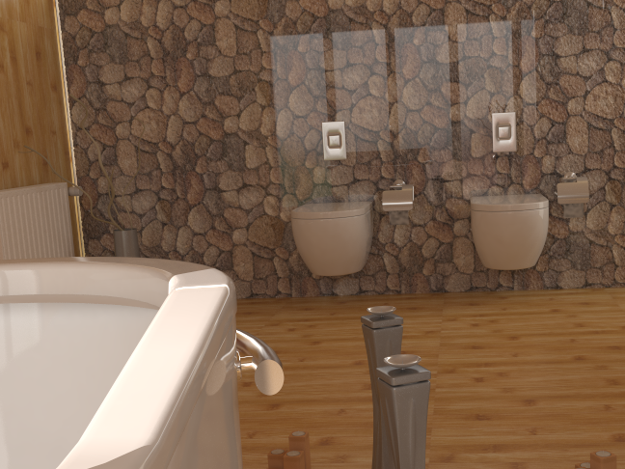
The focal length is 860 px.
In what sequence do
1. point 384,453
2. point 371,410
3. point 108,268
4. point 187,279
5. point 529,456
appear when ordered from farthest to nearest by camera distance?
1. point 371,410
2. point 529,456
3. point 384,453
4. point 108,268
5. point 187,279

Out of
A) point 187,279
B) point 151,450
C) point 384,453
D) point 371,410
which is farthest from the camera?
point 371,410

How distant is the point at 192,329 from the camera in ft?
3.43

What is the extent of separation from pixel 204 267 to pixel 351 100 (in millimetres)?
3248

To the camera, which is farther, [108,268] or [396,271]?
[396,271]

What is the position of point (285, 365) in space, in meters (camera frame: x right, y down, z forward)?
(-0.11, 0.51, 3.32)

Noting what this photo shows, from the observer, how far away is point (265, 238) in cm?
465

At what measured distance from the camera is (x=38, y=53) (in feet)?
14.7

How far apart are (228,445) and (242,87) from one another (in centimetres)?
361

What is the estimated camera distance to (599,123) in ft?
14.0

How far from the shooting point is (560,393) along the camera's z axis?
2.74 m

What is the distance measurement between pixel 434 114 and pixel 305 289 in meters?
1.16

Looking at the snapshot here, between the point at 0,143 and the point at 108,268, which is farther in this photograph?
the point at 0,143

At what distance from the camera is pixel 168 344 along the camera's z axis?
1014 mm

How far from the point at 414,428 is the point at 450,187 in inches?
119

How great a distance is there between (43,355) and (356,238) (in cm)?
273

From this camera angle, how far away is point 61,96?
185 inches

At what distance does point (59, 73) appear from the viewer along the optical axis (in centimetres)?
470

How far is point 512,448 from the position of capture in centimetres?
231

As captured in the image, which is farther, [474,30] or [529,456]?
[474,30]

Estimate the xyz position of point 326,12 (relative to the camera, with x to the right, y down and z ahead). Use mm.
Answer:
(74, -1138, 4438)

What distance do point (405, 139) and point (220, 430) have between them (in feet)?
11.5

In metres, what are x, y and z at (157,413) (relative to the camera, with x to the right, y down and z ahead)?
(-0.16, 0.18, 0.89)
